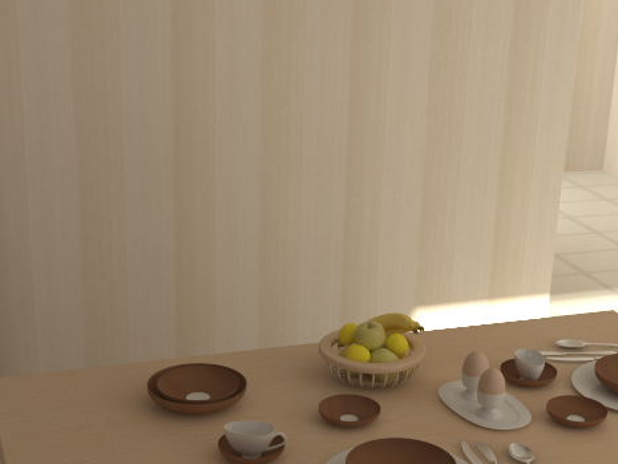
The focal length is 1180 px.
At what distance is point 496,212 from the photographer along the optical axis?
452 centimetres

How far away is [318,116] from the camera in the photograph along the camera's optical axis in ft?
13.7

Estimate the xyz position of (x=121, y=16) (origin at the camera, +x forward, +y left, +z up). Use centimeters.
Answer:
(384, 59, 68)

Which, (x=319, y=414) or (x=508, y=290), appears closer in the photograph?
(x=319, y=414)

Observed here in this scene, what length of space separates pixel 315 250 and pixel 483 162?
28.4 inches

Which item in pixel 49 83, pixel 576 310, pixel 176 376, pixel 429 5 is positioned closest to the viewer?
pixel 176 376

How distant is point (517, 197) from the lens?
4.53 metres

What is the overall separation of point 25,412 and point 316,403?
587 millimetres

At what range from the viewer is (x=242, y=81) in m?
4.03

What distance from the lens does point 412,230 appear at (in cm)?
442

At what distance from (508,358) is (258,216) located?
166 cm

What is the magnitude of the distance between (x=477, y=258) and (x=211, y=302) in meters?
1.06

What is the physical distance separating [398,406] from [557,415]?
0.33 metres

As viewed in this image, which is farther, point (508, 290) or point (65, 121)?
point (508, 290)

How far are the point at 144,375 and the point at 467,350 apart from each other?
75 cm

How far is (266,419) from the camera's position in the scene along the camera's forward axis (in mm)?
2374

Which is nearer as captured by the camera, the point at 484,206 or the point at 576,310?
the point at 484,206

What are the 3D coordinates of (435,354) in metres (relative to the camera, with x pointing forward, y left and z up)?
(2.72, -0.29, -0.28)

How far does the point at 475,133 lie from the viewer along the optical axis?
4383 millimetres

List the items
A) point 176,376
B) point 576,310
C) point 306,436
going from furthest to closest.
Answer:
1. point 576,310
2. point 176,376
3. point 306,436

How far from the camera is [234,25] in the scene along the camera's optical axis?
3.97 meters

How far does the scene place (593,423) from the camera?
2342mm

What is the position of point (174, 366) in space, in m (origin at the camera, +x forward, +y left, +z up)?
(2.52, 0.28, -0.29)
